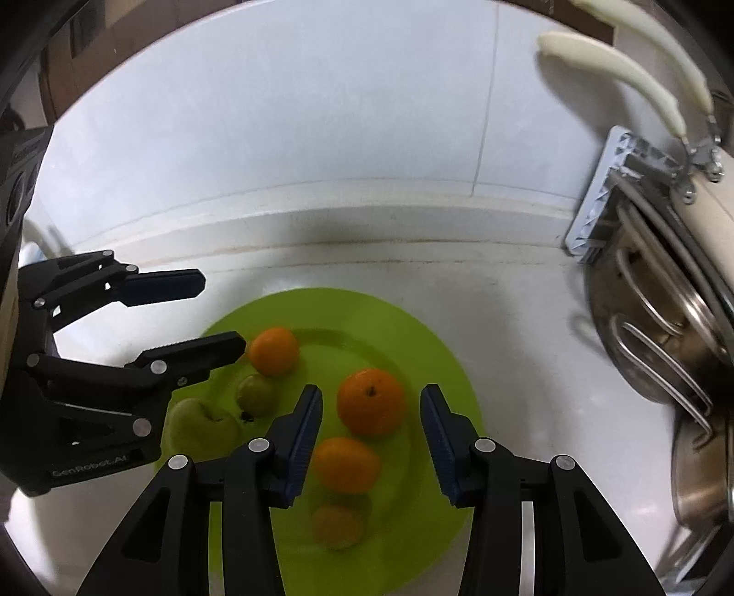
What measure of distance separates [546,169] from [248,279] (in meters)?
0.31

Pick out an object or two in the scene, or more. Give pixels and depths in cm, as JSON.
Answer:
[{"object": "lime-green plate", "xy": [426, 348], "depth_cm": 18.5}, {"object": "white backsplash ledge", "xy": [320, 229], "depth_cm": 26.3}, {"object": "small green fruit", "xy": [255, 394], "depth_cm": 16.0}, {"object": "green apple", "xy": [201, 426], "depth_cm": 12.4}, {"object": "blurred yellowish fruit", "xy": [337, 525], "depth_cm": 11.4}]

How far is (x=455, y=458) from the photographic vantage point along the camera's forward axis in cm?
6.9

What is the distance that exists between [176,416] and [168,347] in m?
0.06

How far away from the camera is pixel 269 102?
0.17m

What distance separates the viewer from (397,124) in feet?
0.63

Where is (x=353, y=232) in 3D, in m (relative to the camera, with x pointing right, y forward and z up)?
(-0.017, 0.267, 0.081)

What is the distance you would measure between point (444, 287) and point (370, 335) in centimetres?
8.7

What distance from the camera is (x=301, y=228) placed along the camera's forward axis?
0.26 meters

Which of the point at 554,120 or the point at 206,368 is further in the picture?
the point at 554,120

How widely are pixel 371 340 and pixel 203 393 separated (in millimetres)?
129

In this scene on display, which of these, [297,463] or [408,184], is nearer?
[297,463]

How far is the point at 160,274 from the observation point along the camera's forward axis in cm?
12.4

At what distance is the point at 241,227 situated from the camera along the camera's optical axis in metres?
0.25

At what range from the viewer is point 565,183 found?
8.72 inches

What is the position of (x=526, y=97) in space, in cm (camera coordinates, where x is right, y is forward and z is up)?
(13.1, 15.7, 18.3)

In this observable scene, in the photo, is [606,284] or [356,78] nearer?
[356,78]

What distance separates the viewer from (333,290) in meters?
0.21
